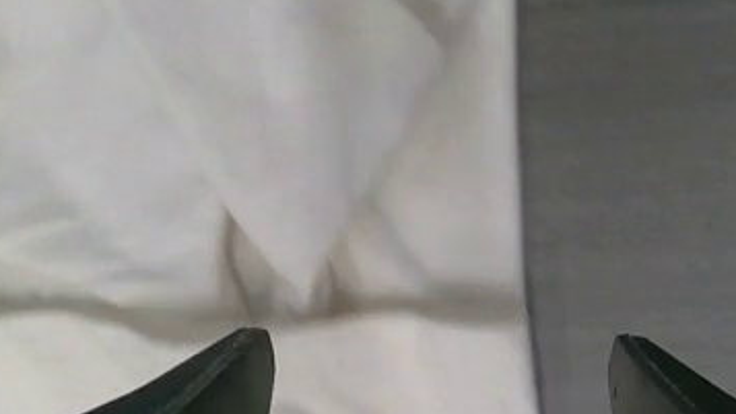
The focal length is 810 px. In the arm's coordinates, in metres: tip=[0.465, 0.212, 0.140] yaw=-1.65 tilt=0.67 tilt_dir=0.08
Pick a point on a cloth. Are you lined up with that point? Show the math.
Cloth: pixel (165, 29)
Going straight down, the gripper lands at: (487, 233)
Gap right in the picture ≈ -0.103 m
Gap up in the picture ≈ 0.064 m
Picture right, in the arm's axes = (cos(yaw), sin(yaw)) = (cos(-1.65), sin(-1.65)) = (-0.079, -0.997)
Picture up, in the arm's axes = (-sin(yaw), cos(yaw)) = (0.997, -0.079)
Move = gap right × picture right + gap up × picture up = -0.103 × (-0.079, -0.997) + 0.064 × (0.997, -0.079) = (0.072, 0.098) m
New position = tip + move = (0.465, 0.212) + (0.072, 0.098) = (0.537, 0.310) m
Distance to move = √(0.072² + 0.098²) = 0.122 m
Lined up (within 0.02 m)? 0.122 ≥ 0.02, so no
